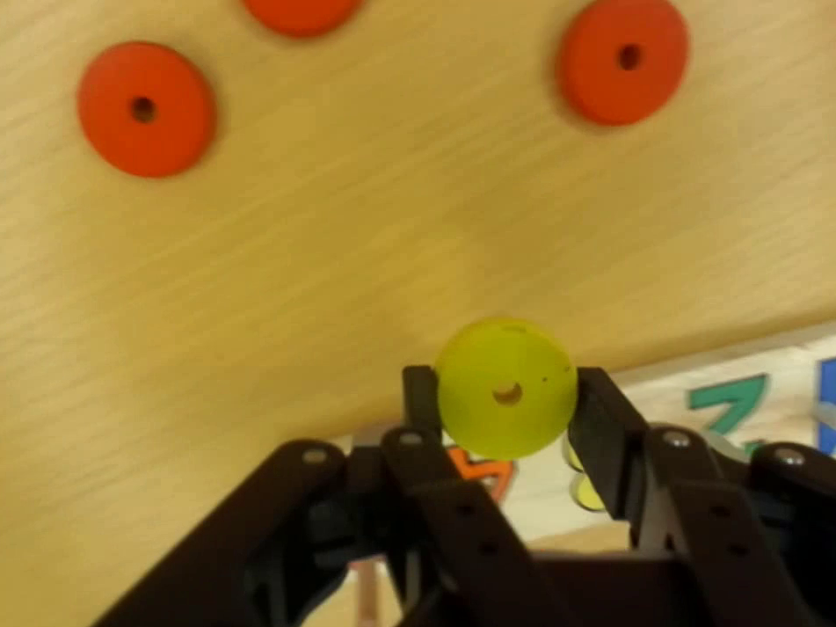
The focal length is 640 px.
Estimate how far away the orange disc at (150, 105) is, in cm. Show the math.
True size ≈ 3.6 cm
Edges: (101, 155), (192, 64)
Size in the image = √((192 − 101)² + (155 − 64)²) = 129 px
Distance from the camera = focal length × true size / size in the image = 640 × 3.6 / 129 = 17.9 cm
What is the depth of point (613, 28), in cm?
18.3
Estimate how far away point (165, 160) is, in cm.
18.5
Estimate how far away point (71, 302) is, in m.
0.207
